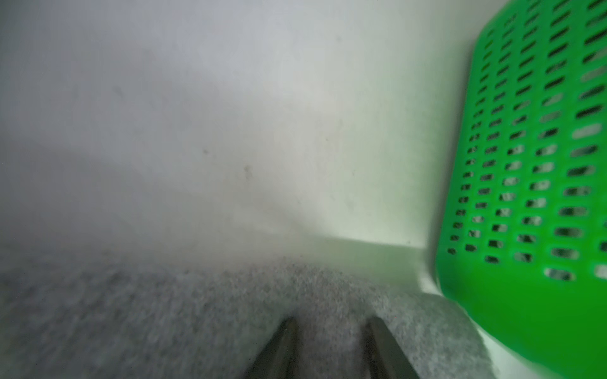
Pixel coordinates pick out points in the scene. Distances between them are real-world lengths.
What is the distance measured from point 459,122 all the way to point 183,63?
0.168m

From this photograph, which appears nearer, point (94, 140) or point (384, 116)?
point (94, 140)

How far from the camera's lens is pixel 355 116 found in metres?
0.118

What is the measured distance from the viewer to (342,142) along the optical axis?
0.115 meters

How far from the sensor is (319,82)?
11.0cm

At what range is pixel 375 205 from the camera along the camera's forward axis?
0.123 m

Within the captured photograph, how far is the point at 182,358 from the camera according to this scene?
0.241 feet

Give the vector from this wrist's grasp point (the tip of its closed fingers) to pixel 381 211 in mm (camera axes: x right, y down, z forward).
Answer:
(42, -40, 29)

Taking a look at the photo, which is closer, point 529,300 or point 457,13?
point 529,300

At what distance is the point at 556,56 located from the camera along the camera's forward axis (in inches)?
3.71

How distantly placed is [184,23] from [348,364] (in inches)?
5.71

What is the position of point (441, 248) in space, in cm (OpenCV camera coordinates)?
(8.1, 3.2, 13.0)

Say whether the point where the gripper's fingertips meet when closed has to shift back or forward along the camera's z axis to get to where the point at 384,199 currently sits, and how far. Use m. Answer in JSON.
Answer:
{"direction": "forward", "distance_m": 0.030}

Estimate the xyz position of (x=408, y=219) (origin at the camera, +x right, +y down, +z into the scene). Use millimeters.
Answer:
(62, 15, 132)

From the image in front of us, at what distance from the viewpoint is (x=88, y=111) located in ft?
0.245

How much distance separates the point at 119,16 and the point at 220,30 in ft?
0.115

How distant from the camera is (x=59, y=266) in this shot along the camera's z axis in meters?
0.071

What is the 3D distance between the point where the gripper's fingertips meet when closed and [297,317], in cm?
0.8

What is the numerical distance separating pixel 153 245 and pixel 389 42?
6.17 inches

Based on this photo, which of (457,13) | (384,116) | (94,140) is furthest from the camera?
(457,13)

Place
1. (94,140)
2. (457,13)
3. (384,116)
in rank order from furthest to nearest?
(457,13), (384,116), (94,140)

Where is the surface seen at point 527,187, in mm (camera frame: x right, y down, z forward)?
(97, -2, 94)

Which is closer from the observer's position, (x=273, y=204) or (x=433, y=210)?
(x=273, y=204)

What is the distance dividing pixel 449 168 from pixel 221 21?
154 mm

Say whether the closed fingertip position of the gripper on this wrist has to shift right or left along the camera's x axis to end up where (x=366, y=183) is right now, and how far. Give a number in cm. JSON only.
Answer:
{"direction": "right", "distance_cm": 3.2}

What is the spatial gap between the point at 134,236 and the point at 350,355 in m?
0.095

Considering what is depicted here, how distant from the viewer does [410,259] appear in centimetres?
13.2
